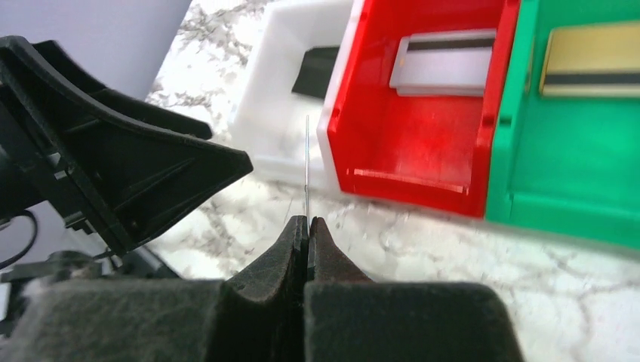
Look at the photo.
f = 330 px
(1) Someone facing the camera is told to glance toward the pale card near 446,62. With 12 o'clock straight ahead, should they glance nearer 3 o'clock or 9 o'clock?
Solution: 9 o'clock.
(2) If the gold card near 592,59 tows the pale card near 446,62 behind it, which way is the pair heading in the image, right or left?
Solution: Right.
(3) Is the gold card near 592,59 closer to the image's right edge than to its left edge?
Solution: Yes.
